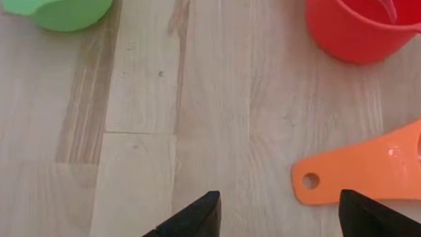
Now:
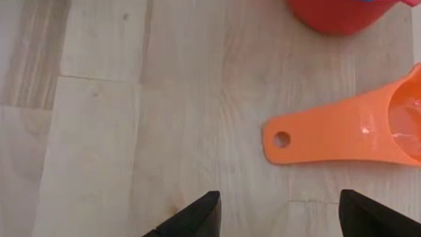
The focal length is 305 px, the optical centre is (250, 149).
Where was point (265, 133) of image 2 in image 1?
[294, 175]
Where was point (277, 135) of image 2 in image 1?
[307, 176]
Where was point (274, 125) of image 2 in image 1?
[302, 166]
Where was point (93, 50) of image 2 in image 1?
[133, 107]
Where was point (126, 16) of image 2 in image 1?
[160, 73]
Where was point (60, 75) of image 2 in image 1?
[105, 131]
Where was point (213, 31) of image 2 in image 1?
[240, 80]
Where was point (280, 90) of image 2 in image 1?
[307, 131]
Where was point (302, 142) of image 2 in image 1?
[331, 182]
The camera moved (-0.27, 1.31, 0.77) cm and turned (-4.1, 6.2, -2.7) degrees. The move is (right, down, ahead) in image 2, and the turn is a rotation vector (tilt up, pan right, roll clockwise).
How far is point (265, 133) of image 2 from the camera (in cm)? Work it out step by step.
Match in image 1: (294, 175)
Lens distortion: small
Without the rotation = (294, 175) rotated by (4.1, -6.2, 2.7) degrees = (260, 154)
Shift in y = 154 - 133 = 21 px
Pixels from centre = 154 - 149 = 5 px
Depth = (focal length × move down - pixels from centre × move ahead) / shift = (305 × 1.31 - 5 × 0.77) / 21 = (399.55 - 3.85) / 21 = 395.7 / 21 = 18.8 cm
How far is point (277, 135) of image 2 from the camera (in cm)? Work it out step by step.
Match in image 1: (307, 176)
Lens distortion: small
Without the rotation = (307, 176) rotated by (4.1, -6.2, 2.7) degrees = (272, 156)
Shift in y = 156 - 135 = 21 px
Pixels from centre = 156 - 149 = 7 px
Depth = (focal length × move down - pixels from centre × move ahead) / shift = (305 × 1.31 - 7 × 0.77) / 21 = (399.55 - 5.39) / 21 = 394.16 / 21 = 18.8 cm
